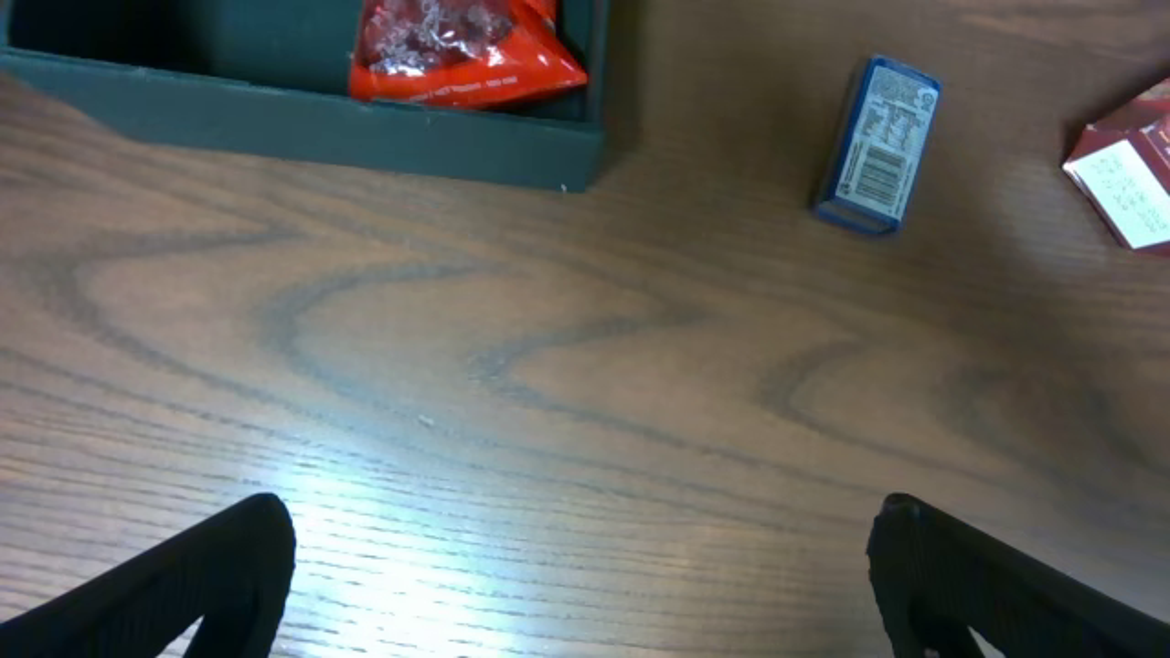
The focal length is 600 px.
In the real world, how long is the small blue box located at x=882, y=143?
Approx. 0.081 m.
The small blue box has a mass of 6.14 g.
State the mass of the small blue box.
6.14 g
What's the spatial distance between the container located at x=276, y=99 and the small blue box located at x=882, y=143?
Approx. 0.257 m.
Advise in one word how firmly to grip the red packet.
Gently
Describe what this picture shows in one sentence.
A robot gripper's two black fingers are over a brown wood-grain surface, with a dark green open box holding a red packet, a small blue box and a partly visible dark red box near the top.
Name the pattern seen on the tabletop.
Curved wood grain
